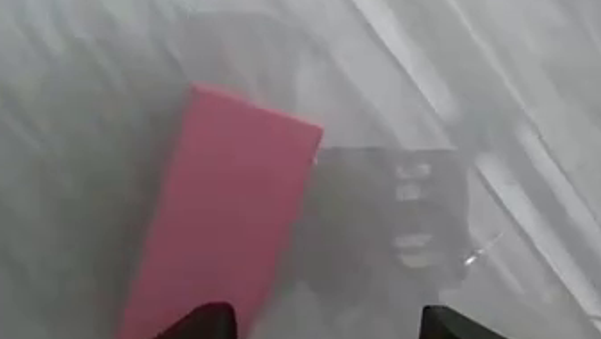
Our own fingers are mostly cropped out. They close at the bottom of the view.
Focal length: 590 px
Question: Does reaching the single pink block near (222, 222) mean moving the hand left or right?
Answer: Left.

Question: quick one: wrist camera frame, up or down for the fingers to point at the single pink block near (222, 222)
Answer: Up.

